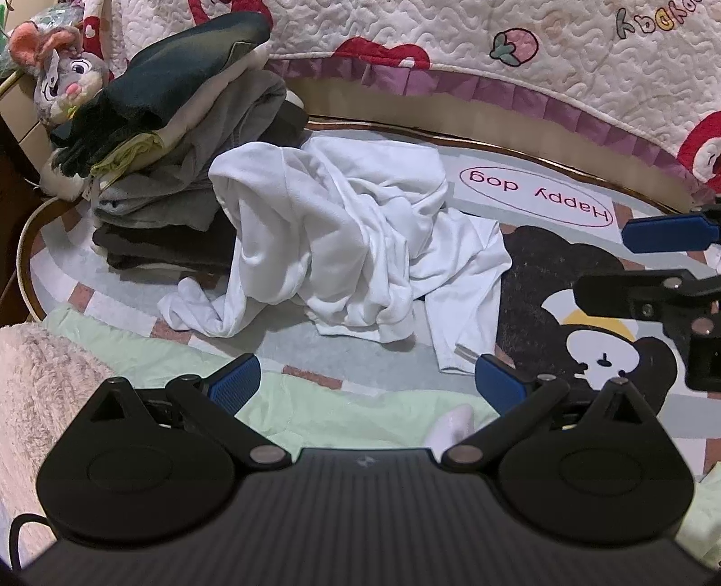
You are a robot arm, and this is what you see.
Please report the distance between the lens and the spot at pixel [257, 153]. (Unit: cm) From the lens, the spot at pixel [257, 153] is about 24.8 cm away.
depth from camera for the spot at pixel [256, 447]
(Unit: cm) Seen from the camera, the spot at pixel [256, 447] lies at a depth of 6.2 cm.
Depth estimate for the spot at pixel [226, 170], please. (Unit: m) From where the picture was taken, the spot at pixel [226, 170] is about 0.243 m away.
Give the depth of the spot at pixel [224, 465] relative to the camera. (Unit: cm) The spot at pixel [224, 465] appears at a camera distance of 5.3 cm.
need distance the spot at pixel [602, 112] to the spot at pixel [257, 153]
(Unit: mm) The distance separating the spot at pixel [602, 112] and the spot at pixel [257, 153] is roughly 506 mm.
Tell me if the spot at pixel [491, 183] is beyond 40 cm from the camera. Yep
